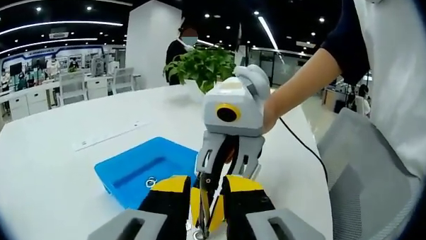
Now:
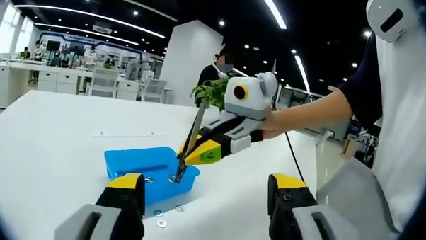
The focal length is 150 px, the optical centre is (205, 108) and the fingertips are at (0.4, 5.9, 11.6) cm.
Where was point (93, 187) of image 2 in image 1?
[92, 207]
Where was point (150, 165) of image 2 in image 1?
[145, 163]
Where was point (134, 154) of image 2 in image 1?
[126, 157]
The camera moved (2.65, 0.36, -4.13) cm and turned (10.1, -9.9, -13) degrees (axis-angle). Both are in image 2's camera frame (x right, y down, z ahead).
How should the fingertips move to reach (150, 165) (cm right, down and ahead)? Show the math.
Match in image 1: (145, 163)
Lens distortion: too large to triangulate
Estimated depth ≈ 32.4 cm
Right of the camera ≈ -13.2 cm
Down from the camera ≈ 13.6 cm
From the fingertips = (right, down, depth) − fingertips = (-13.2, 13.6, 32.4) − (0.4, 5.9, 11.6) = (-13.6, 7.7, 20.8) cm
Would closing now pinch that exact spot? no
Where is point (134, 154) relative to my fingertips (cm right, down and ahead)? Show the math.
Match in image 1: (126, 157)
Lens distortion: too large to triangulate
Estimated depth ≈ 29.3 cm
Right of the camera ≈ -15.6 cm
Down from the camera ≈ 10.1 cm
From the fingertips = (right, down, depth) − fingertips = (-15.6, 10.1, 29.3) − (0.4, 5.9, 11.6) = (-16.0, 4.2, 17.7) cm
Would closing now pinch that exact spot? no
